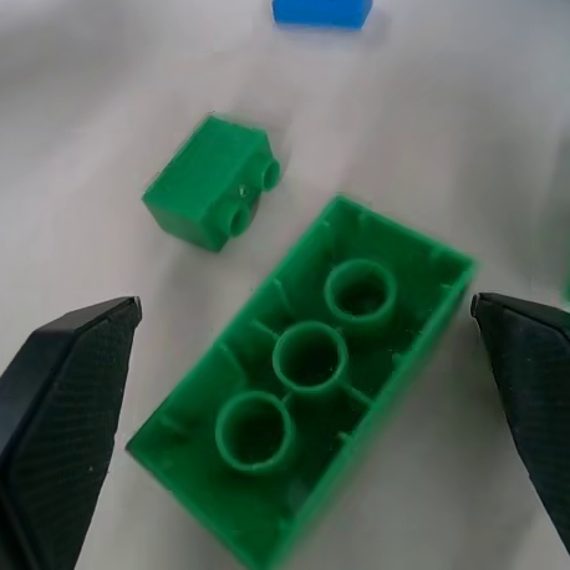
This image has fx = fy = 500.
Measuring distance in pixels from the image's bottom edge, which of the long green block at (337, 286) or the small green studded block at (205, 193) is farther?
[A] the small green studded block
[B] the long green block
A
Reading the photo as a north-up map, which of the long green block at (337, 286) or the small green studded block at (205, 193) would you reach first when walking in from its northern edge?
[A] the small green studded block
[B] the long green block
A
